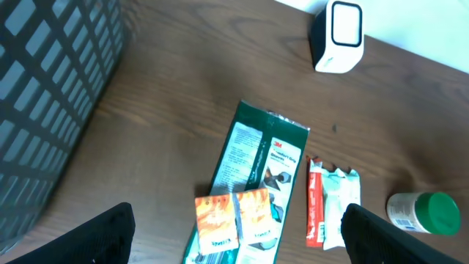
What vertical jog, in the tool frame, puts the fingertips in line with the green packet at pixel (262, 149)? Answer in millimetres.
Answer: Down: 136 mm.
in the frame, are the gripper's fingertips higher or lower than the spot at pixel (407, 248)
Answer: Higher.
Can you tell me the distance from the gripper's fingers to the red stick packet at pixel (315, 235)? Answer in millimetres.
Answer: 355 mm.
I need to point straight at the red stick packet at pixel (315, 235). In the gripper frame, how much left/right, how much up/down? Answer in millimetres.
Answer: Right: 132 mm, down: 256 mm.
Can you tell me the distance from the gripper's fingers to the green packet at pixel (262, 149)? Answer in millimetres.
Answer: 320 mm.
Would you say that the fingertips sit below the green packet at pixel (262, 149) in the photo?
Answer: Yes.
